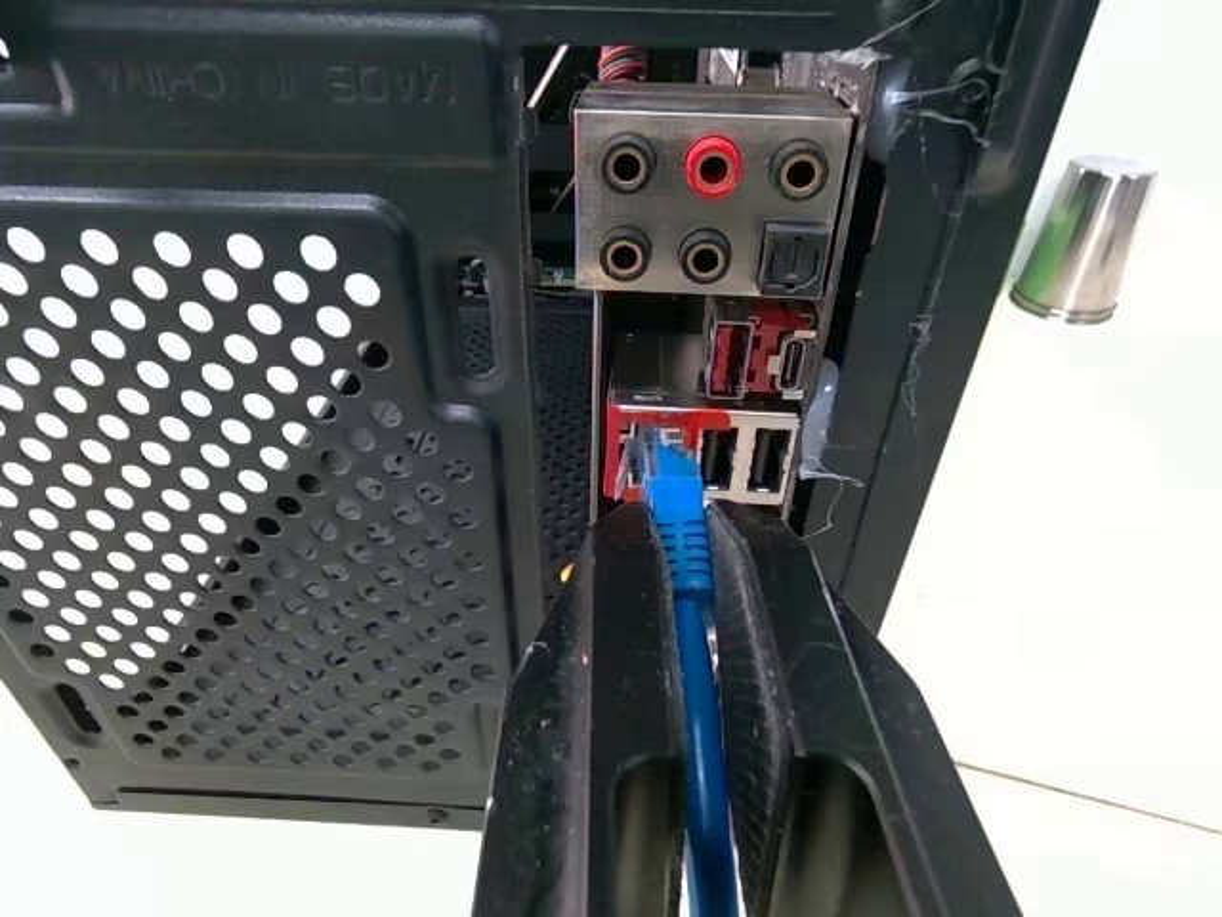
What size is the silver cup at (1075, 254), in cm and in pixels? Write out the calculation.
Actual size ≈ 9.0 cm
Edges: (1057, 317), (1105, 156)
Apparent size = √((1105 - 1057)² + (317 - 156)²) = 168 px
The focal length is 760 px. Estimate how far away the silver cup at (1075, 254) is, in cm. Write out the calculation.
Depth = focal length × actual size / apparent size = 760 × 9.0 / 168 = 40.7 cm
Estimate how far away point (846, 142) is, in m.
0.10
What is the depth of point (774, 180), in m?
0.10
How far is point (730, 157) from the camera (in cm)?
9.7
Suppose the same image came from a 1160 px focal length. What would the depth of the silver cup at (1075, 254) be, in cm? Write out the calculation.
Depth = focal length × actual size / apparent size = 1160 × 9.0 / 168 = 62.1 cm
